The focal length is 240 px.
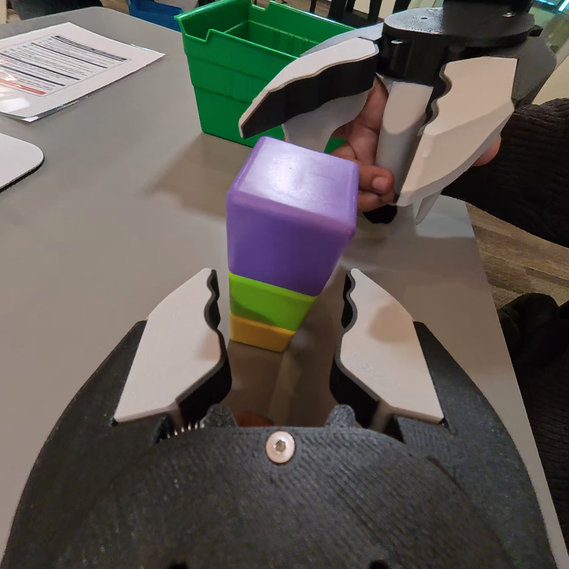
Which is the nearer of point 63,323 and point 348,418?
point 348,418

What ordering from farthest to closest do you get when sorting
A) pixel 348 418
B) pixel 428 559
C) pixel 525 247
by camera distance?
pixel 525 247
pixel 348 418
pixel 428 559

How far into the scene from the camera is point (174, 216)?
0.748 feet

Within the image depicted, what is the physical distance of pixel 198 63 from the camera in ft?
0.814

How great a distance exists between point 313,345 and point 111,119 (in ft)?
1.181

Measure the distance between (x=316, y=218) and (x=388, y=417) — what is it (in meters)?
0.058

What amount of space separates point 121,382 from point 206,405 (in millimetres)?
24

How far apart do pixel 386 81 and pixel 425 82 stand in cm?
2.2

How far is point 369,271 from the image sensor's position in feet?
0.773

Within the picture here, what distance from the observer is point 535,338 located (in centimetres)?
28.7

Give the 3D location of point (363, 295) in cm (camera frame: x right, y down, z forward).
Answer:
(3.4, 0.4, 10.1)

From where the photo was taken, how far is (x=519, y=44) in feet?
0.365

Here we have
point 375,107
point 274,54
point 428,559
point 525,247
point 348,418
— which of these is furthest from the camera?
point 525,247

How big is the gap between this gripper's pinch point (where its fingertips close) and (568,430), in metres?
0.270

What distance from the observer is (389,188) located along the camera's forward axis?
0.546 ft

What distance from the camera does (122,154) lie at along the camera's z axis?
10.31 inches

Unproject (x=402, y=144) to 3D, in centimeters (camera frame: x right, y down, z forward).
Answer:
(7.6, -9.1, 15.5)

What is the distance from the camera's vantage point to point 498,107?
0.084 metres

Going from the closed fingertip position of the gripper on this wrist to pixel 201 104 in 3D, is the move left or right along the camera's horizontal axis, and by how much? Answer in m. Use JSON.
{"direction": "left", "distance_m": 0.097}

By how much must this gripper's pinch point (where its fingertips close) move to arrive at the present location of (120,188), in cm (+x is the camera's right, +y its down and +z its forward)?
(-16.0, -8.5, 9.1)

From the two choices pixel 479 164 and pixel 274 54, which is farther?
pixel 274 54

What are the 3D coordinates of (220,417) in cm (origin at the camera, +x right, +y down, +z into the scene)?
(-1.6, 3.2, 5.8)

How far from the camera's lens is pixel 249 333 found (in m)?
0.153

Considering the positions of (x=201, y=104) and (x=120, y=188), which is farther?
(x=201, y=104)

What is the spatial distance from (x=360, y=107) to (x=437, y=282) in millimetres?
179

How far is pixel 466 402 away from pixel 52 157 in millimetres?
369

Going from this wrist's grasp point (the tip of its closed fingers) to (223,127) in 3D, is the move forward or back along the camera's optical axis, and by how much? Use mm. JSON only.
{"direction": "forward", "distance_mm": 155}
